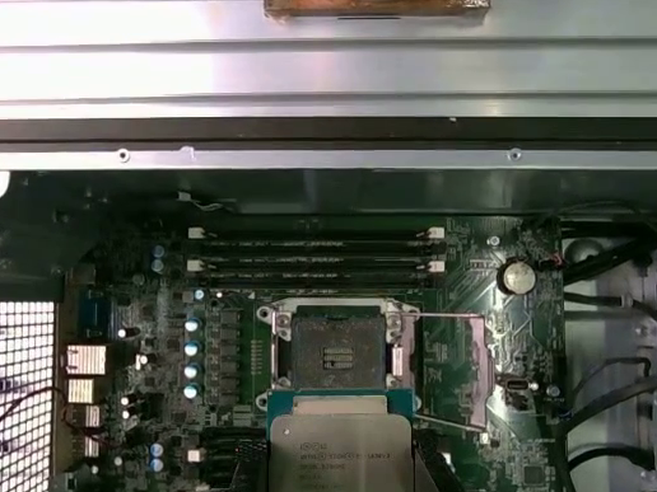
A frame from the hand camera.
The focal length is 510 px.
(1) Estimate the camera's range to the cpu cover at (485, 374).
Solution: around 31.7 cm
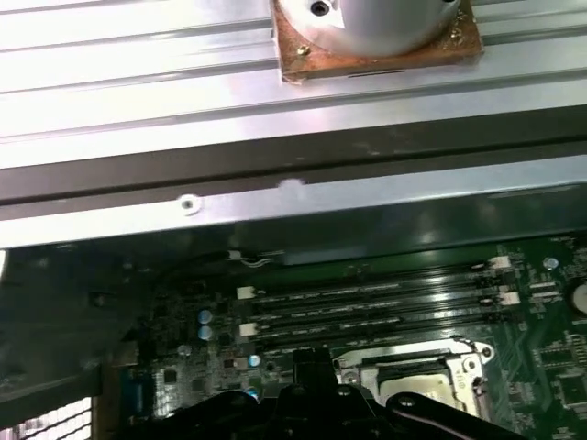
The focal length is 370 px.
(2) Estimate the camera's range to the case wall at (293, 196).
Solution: around 8.0 cm
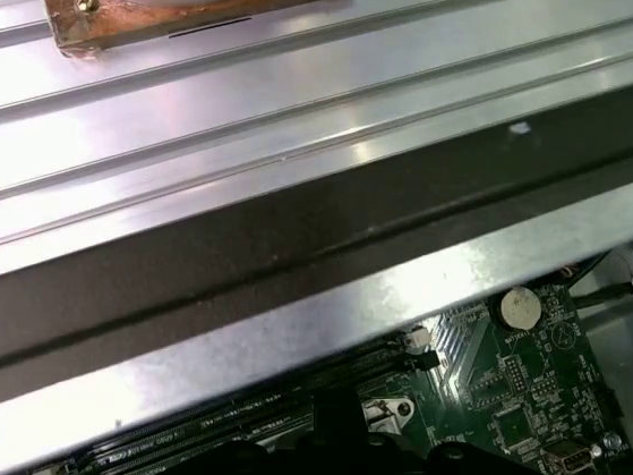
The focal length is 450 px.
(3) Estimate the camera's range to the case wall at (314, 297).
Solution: around 4.8 cm
